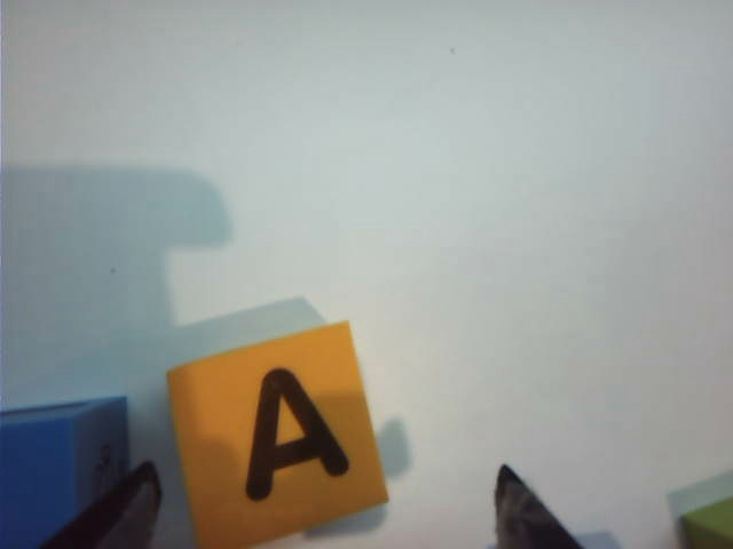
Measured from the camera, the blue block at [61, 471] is 13 centimeters away.
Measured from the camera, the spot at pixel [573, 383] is 21 centimeters away.
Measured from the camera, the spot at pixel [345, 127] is 20 centimeters away.
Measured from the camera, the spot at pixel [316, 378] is 14 centimeters away.
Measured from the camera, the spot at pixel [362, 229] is 20 centimeters away.
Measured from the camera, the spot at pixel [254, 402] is 14 centimeters away.
